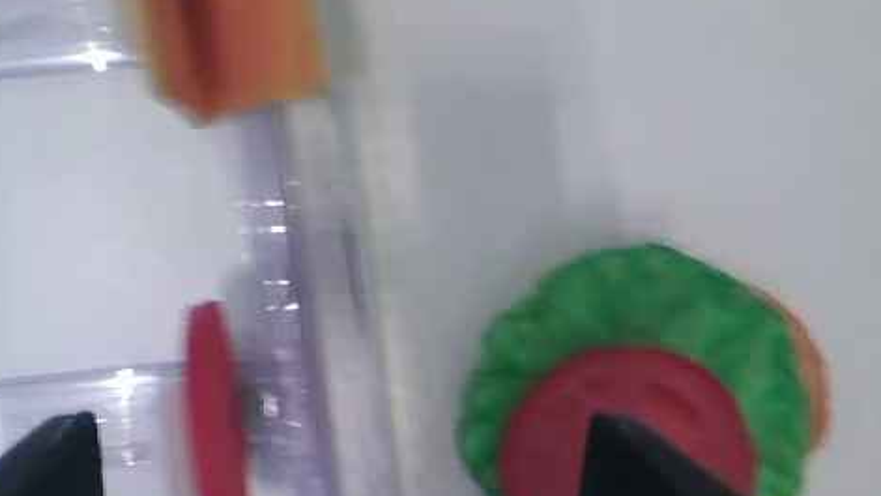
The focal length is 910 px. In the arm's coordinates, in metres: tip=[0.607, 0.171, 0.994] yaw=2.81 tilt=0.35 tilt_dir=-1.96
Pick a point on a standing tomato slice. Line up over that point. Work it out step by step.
Standing tomato slice: pixel (217, 459)
Spot straight below the gripper: (317, 299)
Gap right in the picture ≈ -0.029 m
Gap up in the picture ≈ -0.035 m
Picture right, in the arm's axes = (cos(yaw), sin(yaw)) = (cos(2.81), sin(2.81)) = (-0.946, 0.326)
Picture up, in the arm's axes = (-sin(yaw), cos(yaw)) = (-0.326, -0.946)
Move = gap right × picture right + gap up × picture up = -0.029 × (-0.946, 0.326) + (-0.035) × (-0.326, -0.946) = (0.039, 0.024) m
New position = tip + move = (0.607, 0.171) + (0.039, 0.024) = (0.646, 0.195) m
Distance to move = √(0.039² + 0.024²) = 0.046 m
Already lined up (within 0.02 m)? 0.046 ≥ 0.02, so no
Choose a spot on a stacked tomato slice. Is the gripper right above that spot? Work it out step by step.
Stacked tomato slice: pixel (642, 388)
Spot straight below the gripper: (317, 299)
Gap right in the picture ≈ 0.106 m
Gap up in the picture ≈ -0.027 m
Picture right, in the arm's axes = (cos(yaw), sin(yaw)) = (cos(2.81), sin(2.81)) = (-0.946, 0.326)
Picture up, in the arm's axes = (-sin(yaw), cos(yaw)) = (-0.326, -0.946)
Move = gap right × picture right + gap up × picture up = 0.106 × (-0.946, 0.326) + (-0.027) × (-0.326, -0.946) = (-0.091, 0.060) m
New position = tip + move = (0.607, 0.171) + (-0.091, 0.060) = (0.516, 0.231) m
Distance to move = √((-0.091)² + 0.060²) = 0.109 m
Lined up (within 0.02 m)? 0.109 ≥ 0.02, so no
